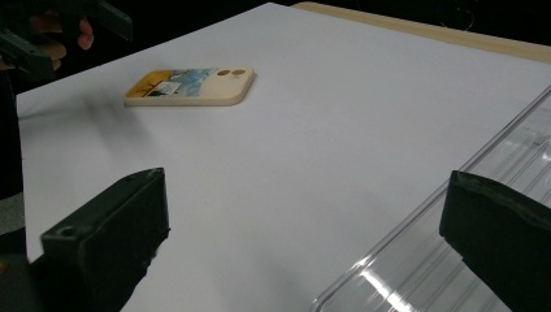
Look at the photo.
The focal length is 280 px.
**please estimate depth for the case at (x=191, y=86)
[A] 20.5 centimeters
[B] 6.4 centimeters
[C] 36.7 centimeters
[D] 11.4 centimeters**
[C]

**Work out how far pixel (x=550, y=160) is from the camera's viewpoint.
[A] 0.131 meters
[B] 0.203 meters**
[B]

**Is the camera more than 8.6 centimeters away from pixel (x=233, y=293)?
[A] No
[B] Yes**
[B]

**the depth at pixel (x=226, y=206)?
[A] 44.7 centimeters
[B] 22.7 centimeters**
[B]

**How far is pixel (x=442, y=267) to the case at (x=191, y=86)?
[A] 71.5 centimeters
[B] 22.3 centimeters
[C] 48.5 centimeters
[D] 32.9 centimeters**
[D]

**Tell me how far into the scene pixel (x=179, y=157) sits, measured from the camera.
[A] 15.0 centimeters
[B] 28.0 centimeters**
[B]

